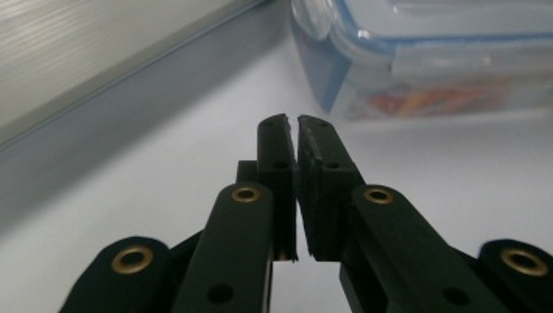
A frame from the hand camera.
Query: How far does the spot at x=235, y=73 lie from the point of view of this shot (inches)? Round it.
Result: 8 inches
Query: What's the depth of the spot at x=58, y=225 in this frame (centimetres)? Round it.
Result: 15 centimetres
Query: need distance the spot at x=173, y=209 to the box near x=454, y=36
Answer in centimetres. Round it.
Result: 15 centimetres
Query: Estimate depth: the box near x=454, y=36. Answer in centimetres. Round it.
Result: 15 centimetres
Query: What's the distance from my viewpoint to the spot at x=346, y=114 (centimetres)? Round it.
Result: 19 centimetres
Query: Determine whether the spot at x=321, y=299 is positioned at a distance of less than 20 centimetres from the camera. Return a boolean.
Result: true
